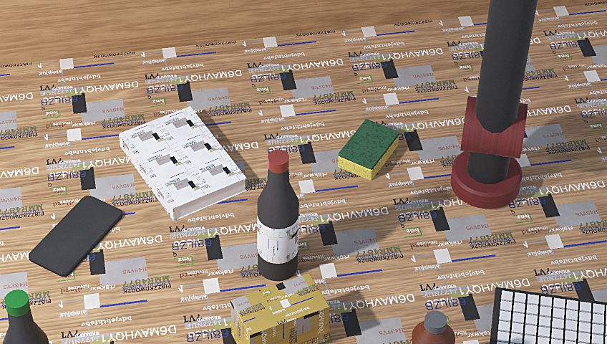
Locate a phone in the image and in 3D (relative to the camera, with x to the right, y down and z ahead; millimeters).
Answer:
(75,236), at (-345, 97, 2219)

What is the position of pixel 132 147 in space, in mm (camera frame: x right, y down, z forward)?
(-272, -39, 2323)

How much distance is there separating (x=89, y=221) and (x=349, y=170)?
417 mm

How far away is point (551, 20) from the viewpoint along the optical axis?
2605 millimetres

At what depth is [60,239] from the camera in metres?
2.214

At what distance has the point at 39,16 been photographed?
243.6cm

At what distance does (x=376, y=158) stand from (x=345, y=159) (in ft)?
0.164

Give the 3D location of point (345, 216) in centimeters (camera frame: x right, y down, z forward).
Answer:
(6.5, 6.9, 226.7)

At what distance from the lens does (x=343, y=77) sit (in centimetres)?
249.0

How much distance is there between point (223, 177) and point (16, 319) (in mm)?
521

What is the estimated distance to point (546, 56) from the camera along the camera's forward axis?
2.538 m

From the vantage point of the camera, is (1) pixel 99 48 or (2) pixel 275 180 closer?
(2) pixel 275 180

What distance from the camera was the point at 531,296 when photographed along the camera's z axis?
2.141 metres

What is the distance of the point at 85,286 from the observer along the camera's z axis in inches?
85.09

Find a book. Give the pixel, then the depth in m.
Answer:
(182, 163), 2.301 m

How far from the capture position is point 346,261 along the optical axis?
220.3 centimetres

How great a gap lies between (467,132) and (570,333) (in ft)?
1.101

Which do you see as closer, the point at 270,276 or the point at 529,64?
the point at 270,276

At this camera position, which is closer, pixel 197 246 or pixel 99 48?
pixel 197 246
